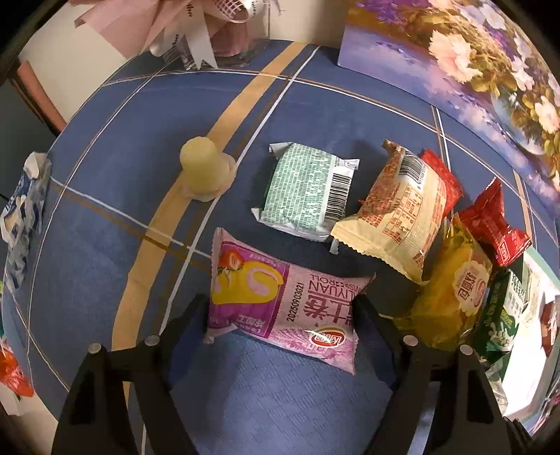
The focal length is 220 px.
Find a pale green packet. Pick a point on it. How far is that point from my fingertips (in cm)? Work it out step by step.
Where the fingertips would meet: at (278, 296), depth ≈ 13.1 cm
Pale green packet: at (306, 198), depth ≈ 13.0 cm
Ahead = object depth − fingertip depth = 13.0 − 13.1 = -0.1 cm
Right of the fingertips ≈ 1.7 cm
Down from the fingertips ≈ -6.1 cm
Total distance = √(ahead² + right² + down²) = √((-0.1)² + 1.7² + (-6.1)²) = 6.3 cm
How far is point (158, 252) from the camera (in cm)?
14.6
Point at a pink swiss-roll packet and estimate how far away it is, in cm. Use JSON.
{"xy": [292, 307], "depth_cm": 9.7}
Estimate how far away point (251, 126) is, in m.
0.18
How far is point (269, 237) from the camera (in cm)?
14.9
